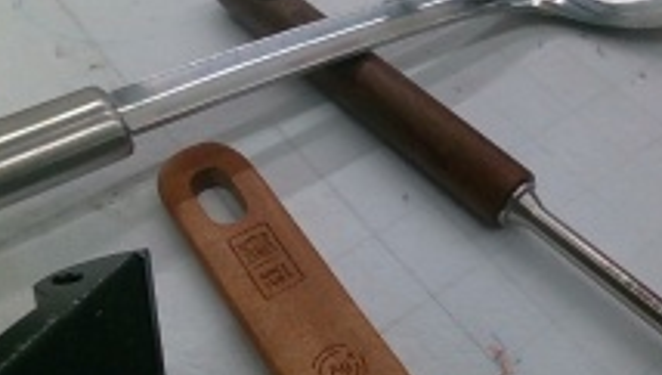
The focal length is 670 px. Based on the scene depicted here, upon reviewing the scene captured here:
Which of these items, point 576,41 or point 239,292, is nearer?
point 239,292

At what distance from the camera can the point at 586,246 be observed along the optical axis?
16.3 centimetres

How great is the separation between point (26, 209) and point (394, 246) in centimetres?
9.6

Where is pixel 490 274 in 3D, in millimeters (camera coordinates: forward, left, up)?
(169, -41, -23)

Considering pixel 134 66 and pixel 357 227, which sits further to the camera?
pixel 134 66

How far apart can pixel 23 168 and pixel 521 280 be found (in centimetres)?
12.3

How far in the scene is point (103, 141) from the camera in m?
0.17

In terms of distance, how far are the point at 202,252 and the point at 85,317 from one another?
0.284 ft

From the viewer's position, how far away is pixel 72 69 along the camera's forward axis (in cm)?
21.9

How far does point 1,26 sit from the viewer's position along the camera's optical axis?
0.763ft

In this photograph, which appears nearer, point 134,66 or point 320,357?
point 320,357

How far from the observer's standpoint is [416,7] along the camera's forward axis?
0.21m

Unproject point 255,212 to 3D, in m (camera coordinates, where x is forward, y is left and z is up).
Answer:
(0.173, 0.019, -0.007)

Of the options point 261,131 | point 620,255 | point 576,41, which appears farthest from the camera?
point 576,41

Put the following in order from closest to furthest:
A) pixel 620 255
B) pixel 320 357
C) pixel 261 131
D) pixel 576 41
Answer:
1. pixel 320 357
2. pixel 620 255
3. pixel 261 131
4. pixel 576 41

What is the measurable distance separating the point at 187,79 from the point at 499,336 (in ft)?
0.34

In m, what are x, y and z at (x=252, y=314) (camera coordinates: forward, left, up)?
(0.154, 0.018, -0.029)

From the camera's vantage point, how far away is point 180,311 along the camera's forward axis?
16.5 centimetres

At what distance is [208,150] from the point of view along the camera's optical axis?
0.19 metres

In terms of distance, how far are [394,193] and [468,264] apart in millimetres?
30

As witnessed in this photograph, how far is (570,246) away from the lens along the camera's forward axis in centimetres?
16.4

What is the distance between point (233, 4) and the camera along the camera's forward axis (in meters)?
0.23

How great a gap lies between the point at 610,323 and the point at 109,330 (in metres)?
0.12
